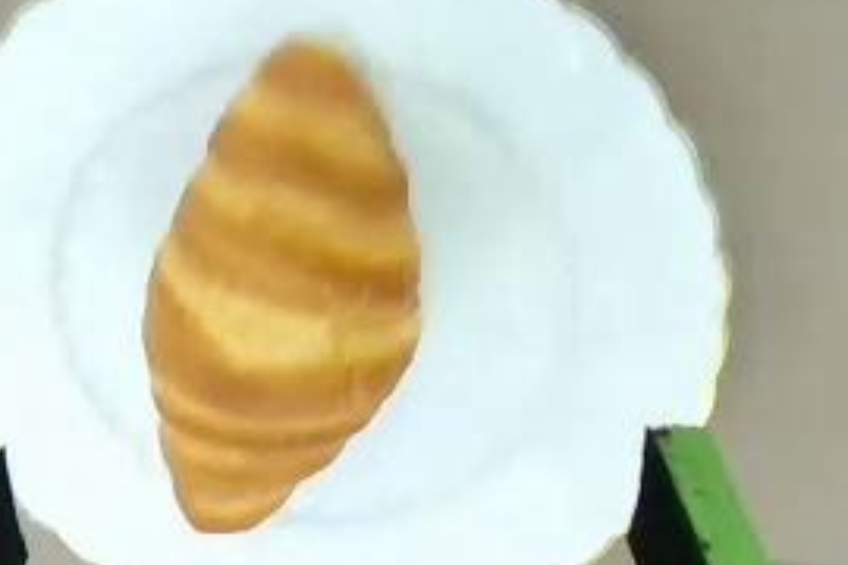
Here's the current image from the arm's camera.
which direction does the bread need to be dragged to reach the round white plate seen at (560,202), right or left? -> right
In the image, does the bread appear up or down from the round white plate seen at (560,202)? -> down
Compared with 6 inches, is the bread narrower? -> yes
